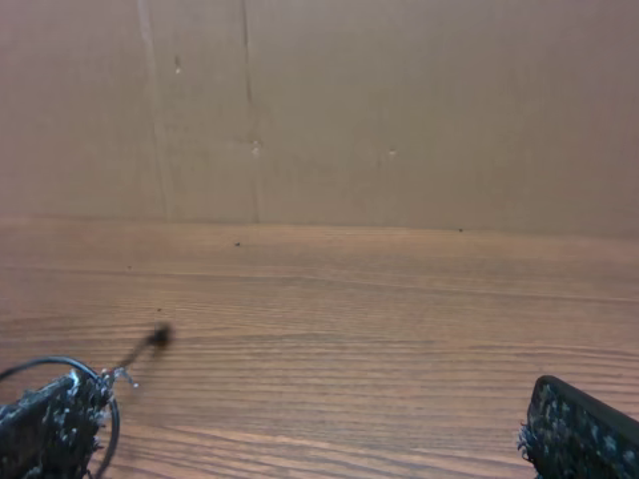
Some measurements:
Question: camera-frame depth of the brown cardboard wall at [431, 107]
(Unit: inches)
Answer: 22 inches.

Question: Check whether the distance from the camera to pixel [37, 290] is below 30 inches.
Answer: Yes.

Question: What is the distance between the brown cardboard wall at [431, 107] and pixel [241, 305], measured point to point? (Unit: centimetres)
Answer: 35 centimetres.

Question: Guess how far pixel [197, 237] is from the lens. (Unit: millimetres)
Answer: 614 millimetres.

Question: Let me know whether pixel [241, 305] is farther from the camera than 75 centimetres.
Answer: No.

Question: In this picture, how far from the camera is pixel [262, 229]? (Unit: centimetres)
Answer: 63 centimetres.

